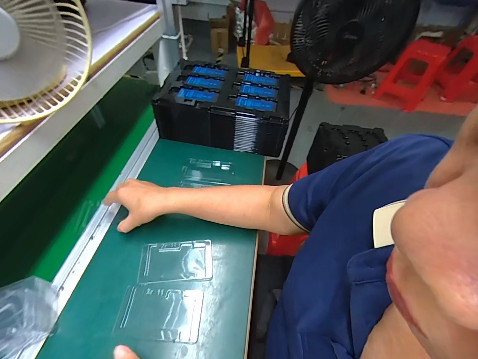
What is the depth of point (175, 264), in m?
0.42
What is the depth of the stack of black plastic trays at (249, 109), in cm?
64.7
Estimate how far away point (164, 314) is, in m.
0.37
